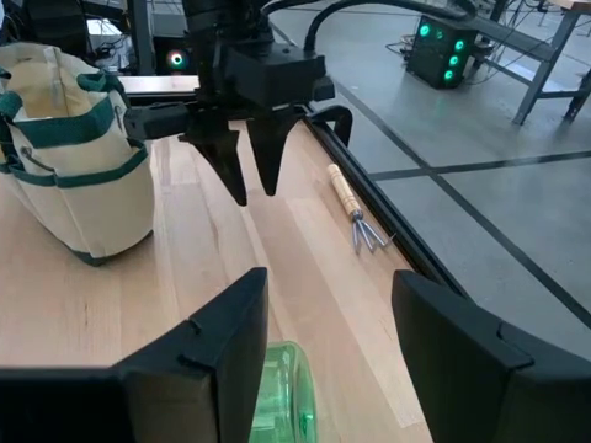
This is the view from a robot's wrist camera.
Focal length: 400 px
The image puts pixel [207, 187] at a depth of 49.1 centimetres.
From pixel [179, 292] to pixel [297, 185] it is 21.9 centimetres.
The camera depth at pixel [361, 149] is 240.8 centimetres.
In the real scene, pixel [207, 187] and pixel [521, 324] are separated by 144.7 centimetres, point to point.
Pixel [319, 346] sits 33.6 centimetres from the camera.
